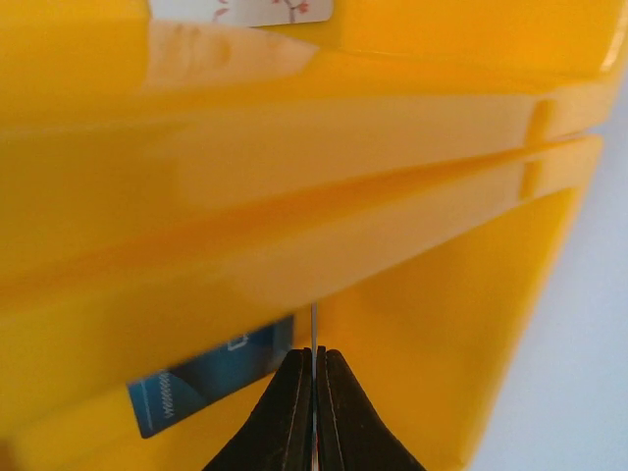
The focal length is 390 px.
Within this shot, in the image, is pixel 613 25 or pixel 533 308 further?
pixel 533 308

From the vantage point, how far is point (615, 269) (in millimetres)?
229

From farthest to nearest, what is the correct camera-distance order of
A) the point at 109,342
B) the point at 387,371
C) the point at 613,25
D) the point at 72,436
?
the point at 387,371
the point at 72,436
the point at 613,25
the point at 109,342

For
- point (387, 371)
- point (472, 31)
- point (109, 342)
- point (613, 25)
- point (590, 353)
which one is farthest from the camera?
point (590, 353)

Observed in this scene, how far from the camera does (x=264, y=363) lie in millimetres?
146

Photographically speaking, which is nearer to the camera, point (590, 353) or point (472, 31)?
point (472, 31)

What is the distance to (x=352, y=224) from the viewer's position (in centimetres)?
4.2

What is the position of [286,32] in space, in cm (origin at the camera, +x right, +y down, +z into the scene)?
(-0.7, -5.7, 10.9)

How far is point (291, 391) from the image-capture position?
6.9 cm

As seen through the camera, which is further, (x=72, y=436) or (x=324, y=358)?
(x=72, y=436)

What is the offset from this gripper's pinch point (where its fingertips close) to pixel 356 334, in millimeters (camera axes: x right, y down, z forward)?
(18, 7, 59)

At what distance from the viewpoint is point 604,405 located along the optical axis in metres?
0.25

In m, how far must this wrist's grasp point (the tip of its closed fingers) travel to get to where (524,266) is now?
0.06

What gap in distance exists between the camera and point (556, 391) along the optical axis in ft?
0.89

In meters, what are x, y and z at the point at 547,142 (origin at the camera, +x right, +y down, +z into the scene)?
(0.041, -0.016, 0.067)

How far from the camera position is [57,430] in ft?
0.37

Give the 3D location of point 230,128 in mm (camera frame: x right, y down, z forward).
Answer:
(-7, -9, 32)

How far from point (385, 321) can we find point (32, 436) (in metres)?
0.11

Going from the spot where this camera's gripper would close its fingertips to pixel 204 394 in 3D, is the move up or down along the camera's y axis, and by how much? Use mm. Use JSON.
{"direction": "down", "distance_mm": 23}

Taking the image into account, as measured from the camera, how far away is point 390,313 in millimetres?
138

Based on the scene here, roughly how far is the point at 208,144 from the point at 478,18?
0.09 meters

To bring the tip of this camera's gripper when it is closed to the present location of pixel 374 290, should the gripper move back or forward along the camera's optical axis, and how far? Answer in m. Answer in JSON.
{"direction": "forward", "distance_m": 0.046}

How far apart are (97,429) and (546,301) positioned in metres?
0.27

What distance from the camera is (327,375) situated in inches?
2.99

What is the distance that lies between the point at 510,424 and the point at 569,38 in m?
0.32

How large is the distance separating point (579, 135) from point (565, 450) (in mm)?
297

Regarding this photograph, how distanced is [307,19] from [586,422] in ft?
1.01
